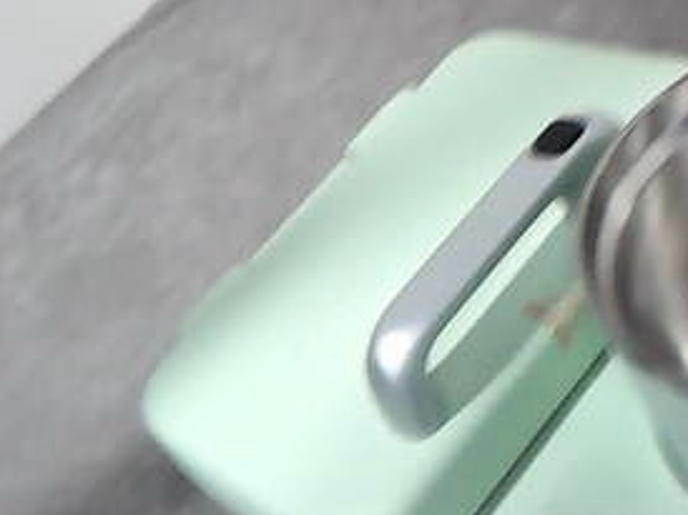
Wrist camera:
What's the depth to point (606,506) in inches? 14.9 inches
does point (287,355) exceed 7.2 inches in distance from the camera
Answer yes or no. yes
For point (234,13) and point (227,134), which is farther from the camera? point (234,13)
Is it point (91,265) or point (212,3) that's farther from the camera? point (212,3)
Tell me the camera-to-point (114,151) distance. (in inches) 32.7 inches
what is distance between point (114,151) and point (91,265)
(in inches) 4.7 inches
